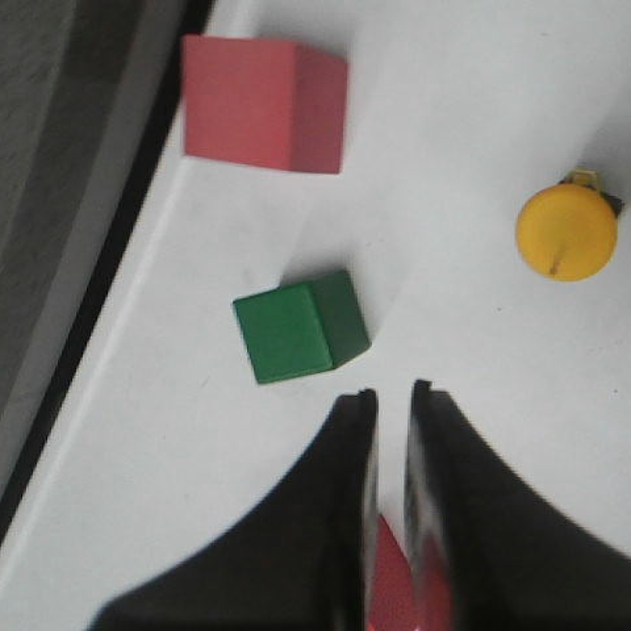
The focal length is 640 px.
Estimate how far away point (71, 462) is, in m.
0.469
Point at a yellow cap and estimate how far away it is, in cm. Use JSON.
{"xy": [565, 230], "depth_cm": 24.0}
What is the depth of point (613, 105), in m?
0.294
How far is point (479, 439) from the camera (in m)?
0.102
